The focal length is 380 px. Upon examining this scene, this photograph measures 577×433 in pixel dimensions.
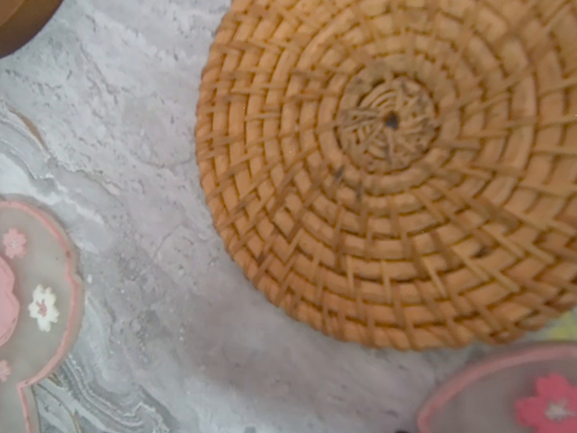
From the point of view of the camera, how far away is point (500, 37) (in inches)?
3.57

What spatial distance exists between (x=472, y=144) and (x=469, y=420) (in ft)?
0.198

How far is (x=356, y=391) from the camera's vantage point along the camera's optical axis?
0.331 feet

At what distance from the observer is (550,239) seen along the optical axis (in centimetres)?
8.7

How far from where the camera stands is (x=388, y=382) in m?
0.099

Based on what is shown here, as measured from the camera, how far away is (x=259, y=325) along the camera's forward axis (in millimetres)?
109

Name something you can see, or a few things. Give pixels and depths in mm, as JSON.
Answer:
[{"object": "rattan round", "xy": [443, 131], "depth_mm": 93}]

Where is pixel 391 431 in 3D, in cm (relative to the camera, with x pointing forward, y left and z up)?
(9.8, -2.6, -5.1)

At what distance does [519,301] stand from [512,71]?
4.6 cm

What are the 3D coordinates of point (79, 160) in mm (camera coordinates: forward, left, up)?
(128, 74, 18)

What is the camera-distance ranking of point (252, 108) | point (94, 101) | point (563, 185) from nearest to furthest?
point (563, 185)
point (252, 108)
point (94, 101)

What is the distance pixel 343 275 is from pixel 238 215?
0.032 meters

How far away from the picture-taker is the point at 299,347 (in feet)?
0.345

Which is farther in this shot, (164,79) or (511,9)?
(164,79)

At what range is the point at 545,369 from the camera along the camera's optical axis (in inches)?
3.55

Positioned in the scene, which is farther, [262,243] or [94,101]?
[94,101]

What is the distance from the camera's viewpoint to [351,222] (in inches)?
3.84

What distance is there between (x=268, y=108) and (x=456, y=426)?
88mm
